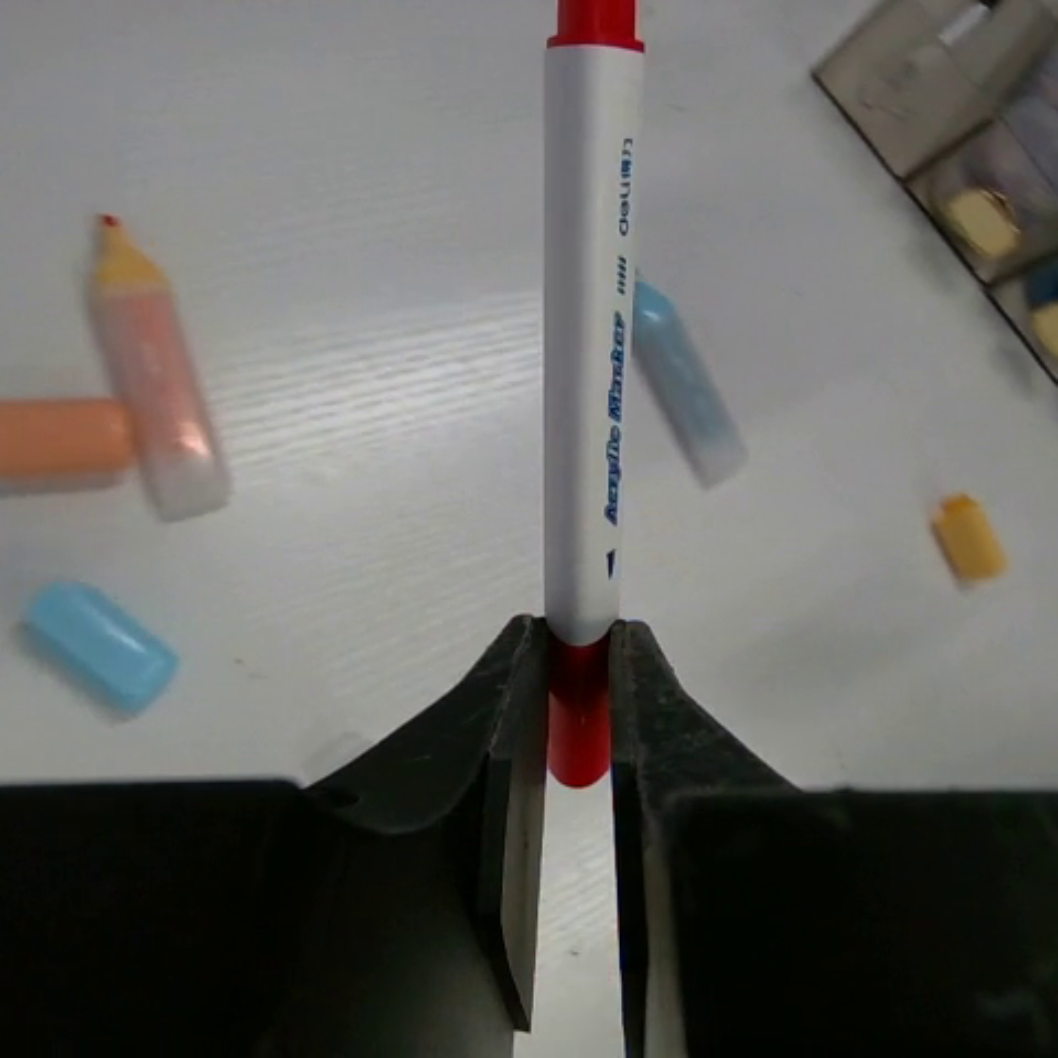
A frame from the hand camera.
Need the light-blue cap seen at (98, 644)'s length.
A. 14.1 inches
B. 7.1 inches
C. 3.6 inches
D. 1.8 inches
D. 1.8 inches
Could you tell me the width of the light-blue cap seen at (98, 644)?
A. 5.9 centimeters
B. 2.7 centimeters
B. 2.7 centimeters
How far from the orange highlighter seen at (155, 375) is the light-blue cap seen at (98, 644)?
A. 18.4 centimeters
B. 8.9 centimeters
B. 8.9 centimeters
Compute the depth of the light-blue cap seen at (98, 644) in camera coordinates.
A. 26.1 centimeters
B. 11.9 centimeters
A. 26.1 centimeters
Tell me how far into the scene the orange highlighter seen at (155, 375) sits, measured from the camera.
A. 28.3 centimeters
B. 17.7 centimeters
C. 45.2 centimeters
A. 28.3 centimeters
